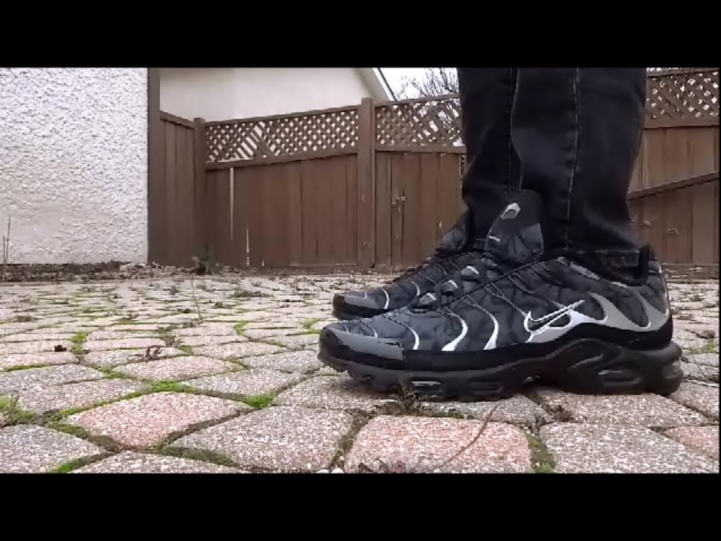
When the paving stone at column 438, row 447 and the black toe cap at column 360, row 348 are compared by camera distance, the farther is the black toe cap.
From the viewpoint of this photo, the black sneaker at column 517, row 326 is 67.5 cm away.
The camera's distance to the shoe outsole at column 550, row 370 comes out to 68.7 cm.
